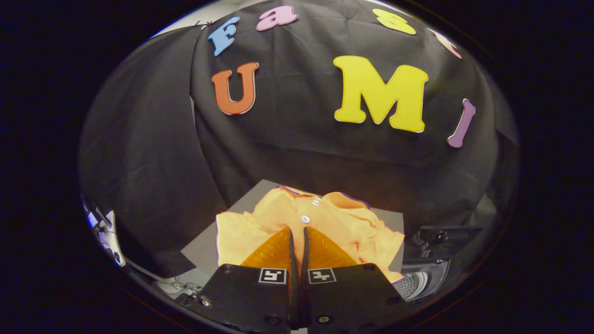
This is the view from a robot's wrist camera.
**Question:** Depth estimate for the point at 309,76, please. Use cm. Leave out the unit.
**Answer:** 45.7

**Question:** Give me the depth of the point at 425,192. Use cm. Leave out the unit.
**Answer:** 58.1

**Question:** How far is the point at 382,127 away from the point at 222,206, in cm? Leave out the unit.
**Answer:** 116.4

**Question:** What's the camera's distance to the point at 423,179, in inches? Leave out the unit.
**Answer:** 21.7

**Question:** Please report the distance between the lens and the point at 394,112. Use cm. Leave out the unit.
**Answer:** 42.7

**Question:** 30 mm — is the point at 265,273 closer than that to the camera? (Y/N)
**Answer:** N

